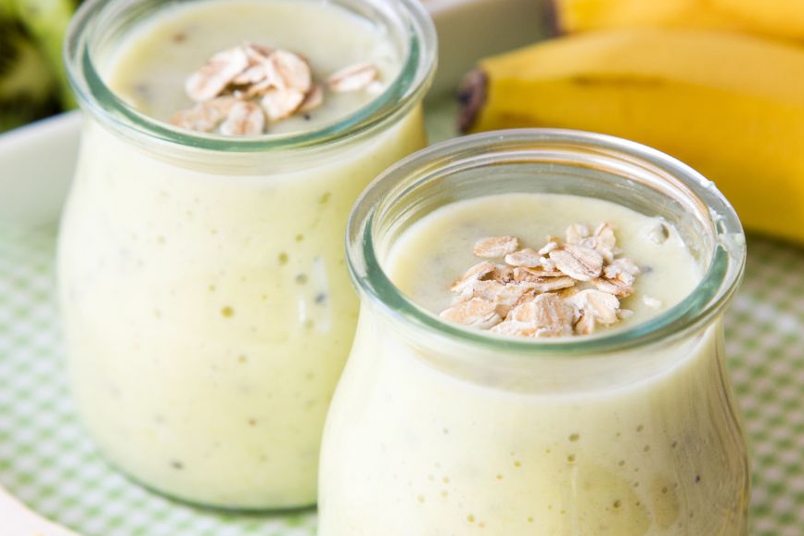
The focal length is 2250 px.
<question>State how much farther from the camera pixel (48,220) is than pixel (325,293). In inches, please.</question>
<answer>about 3.9 inches</answer>
<question>Roughly how far is pixel (163,73) from the glass jar at pixel (537,473) in the actual scene, in inches?</question>
<answer>about 4.1 inches</answer>
<question>distance the jar lip at pixel (518,146) and pixel (325,293)
In inches, please.</question>
<answer>about 1.7 inches</answer>
<question>How far back from the glass jar at pixel (537,473) is pixel (163,73) along the optical axis, in inches?</question>
<answer>about 2.2 inches</answer>
<question>What's the depth of the jar lip at pixel (518,146) in this frame, in inches?</question>
<answer>about 13.8 inches</answer>
